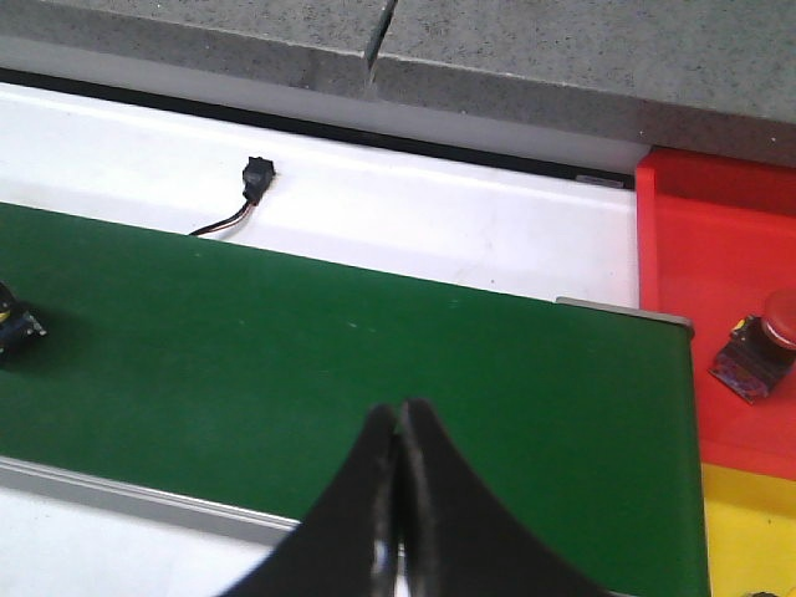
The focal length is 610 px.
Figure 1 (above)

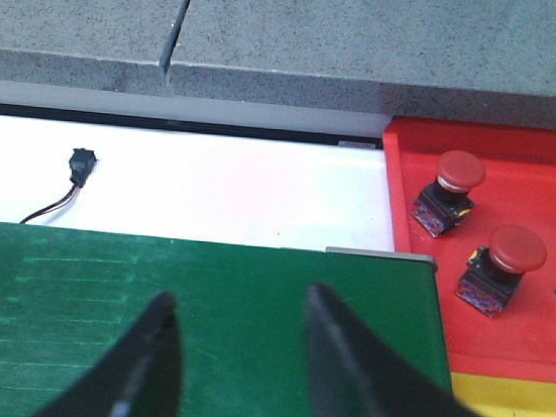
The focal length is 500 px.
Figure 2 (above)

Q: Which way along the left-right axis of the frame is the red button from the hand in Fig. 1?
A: right
